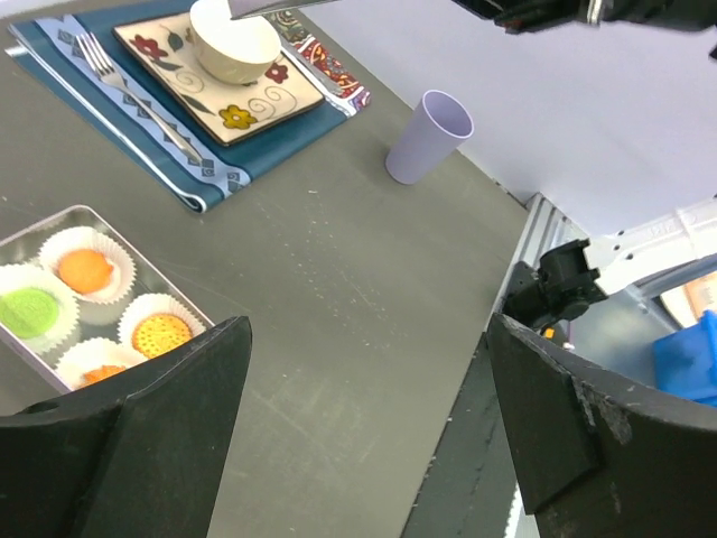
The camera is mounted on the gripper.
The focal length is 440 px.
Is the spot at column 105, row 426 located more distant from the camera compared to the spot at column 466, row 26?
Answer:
No
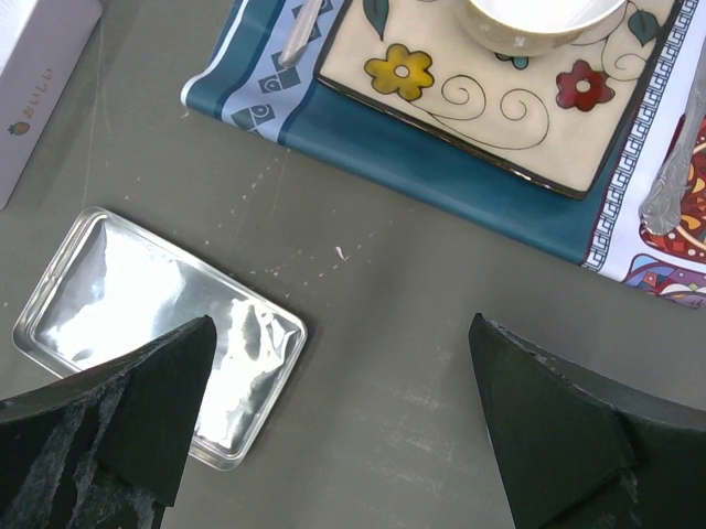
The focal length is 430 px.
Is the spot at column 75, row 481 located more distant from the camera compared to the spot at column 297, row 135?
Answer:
No
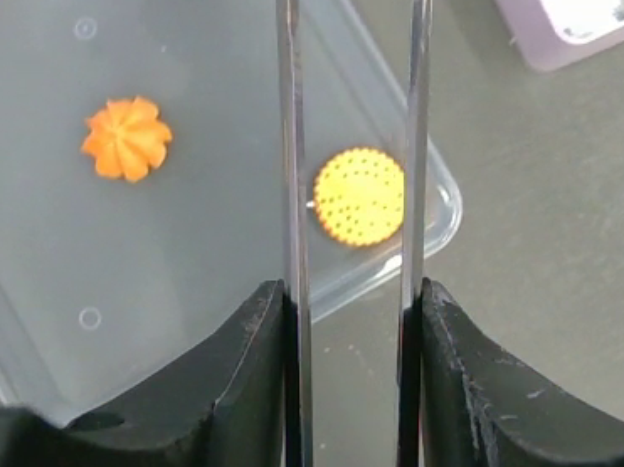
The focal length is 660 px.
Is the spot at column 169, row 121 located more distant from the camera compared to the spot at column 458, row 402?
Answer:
Yes
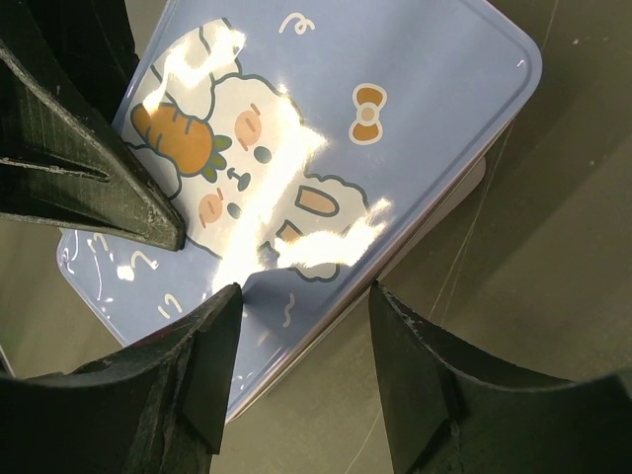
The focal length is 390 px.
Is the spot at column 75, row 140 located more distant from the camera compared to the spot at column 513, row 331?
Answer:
No
